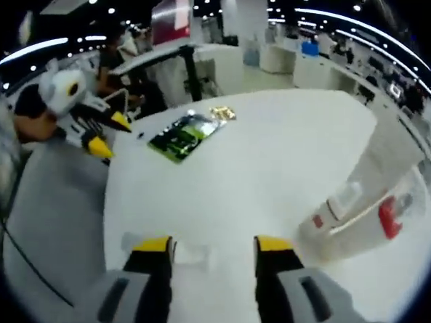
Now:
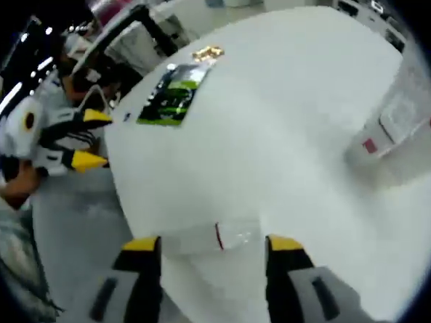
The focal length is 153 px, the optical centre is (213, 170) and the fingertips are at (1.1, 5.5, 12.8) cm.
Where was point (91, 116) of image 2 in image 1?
[117, 118]
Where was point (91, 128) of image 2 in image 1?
[110, 125]
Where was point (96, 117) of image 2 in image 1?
[120, 121]
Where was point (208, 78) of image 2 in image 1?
[216, 134]
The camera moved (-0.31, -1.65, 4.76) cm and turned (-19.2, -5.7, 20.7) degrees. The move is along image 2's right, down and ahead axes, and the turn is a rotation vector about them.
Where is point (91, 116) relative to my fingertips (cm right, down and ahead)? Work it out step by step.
Same point in image 1: (117, 118)
Lens distortion: too large to triangulate
Depth by eye ≈ 15.6 cm
Right of the camera ≈ -17.5 cm
Down from the camera ≈ -7.7 cm
From the fingertips = (right, down, depth) − fingertips = (-17.5, -7.7, 15.6) − (1.1, 5.5, 12.8) = (-18.6, -13.2, 2.8) cm
Would the fingertips close on that exact spot? no
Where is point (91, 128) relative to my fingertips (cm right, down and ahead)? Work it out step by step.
Same point in image 1: (110, 125)
Lens distortion: too large to triangulate
Depth by eye ≈ 16.9 cm
Right of the camera ≈ -18.4 cm
Down from the camera ≈ -6.4 cm
From the fingertips = (right, down, depth) − fingertips = (-18.4, -6.4, 16.9) − (1.1, 5.5, 12.8) = (-19.5, -11.9, 4.1) cm
Would the fingertips close on that exact spot? no
